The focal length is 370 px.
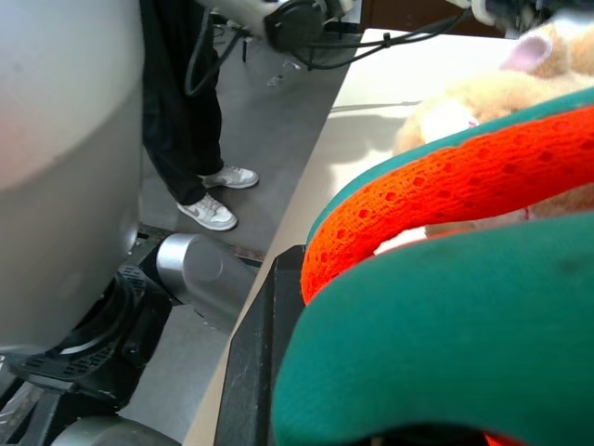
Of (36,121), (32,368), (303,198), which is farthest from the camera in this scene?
(303,198)

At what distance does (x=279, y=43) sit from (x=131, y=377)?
0.32 m

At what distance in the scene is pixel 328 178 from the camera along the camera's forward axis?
0.38 meters

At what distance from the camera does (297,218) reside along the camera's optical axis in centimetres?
35.2

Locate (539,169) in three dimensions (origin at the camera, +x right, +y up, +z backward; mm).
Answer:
(39, 8, -57)

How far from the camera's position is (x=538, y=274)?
4.7cm

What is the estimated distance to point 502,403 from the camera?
0.05m

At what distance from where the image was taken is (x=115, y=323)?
25.9 centimetres

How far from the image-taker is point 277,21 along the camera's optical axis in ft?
1.07

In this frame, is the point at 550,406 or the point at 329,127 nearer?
the point at 550,406

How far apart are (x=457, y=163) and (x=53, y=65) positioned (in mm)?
133

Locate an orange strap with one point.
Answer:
(445,186)

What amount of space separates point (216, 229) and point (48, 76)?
3.525 ft

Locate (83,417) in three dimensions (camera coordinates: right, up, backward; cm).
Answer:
(-15.2, -14.2, -26.5)

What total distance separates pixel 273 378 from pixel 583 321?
0.05 m

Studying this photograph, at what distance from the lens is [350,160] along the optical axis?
1.297ft

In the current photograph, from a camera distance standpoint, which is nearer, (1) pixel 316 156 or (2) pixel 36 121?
(2) pixel 36 121

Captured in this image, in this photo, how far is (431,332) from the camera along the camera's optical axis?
4.9cm
